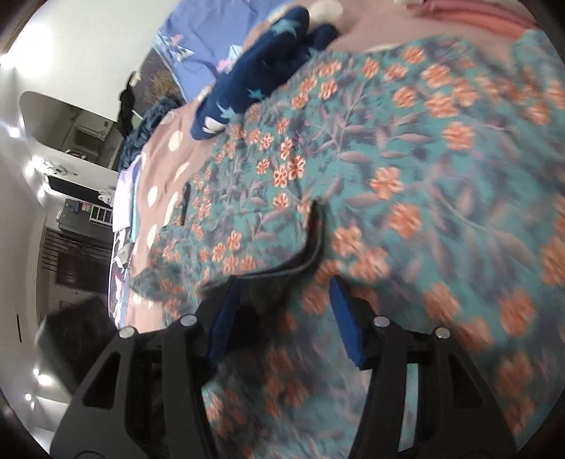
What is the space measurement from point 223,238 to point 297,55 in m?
0.268

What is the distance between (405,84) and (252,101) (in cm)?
22.6

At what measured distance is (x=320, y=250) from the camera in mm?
134

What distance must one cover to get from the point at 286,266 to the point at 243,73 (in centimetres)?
25.3

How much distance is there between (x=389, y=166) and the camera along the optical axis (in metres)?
0.111

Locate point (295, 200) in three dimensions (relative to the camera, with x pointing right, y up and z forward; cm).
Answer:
(0.9, 1.8, 15.8)

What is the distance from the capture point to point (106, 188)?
2514 millimetres

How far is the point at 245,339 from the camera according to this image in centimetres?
15.6

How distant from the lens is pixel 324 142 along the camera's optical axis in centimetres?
15.0

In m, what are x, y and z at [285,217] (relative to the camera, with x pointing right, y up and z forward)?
(0.002, 0.005, 0.161)

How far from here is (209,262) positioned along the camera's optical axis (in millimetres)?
224

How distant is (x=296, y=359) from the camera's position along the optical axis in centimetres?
12.3

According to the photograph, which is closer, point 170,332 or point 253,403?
point 170,332

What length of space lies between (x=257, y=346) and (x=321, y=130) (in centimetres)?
17.4

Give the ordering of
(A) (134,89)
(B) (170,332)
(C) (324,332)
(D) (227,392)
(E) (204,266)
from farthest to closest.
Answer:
(A) (134,89) > (E) (204,266) > (D) (227,392) > (C) (324,332) > (B) (170,332)

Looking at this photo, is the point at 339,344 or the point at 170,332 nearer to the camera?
the point at 170,332

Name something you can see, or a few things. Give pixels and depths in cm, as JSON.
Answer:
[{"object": "garment", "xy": [406, 177], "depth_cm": 10.2}, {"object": "star blanket", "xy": [268, 67], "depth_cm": 22.2}]

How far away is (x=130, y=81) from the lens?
0.850 meters
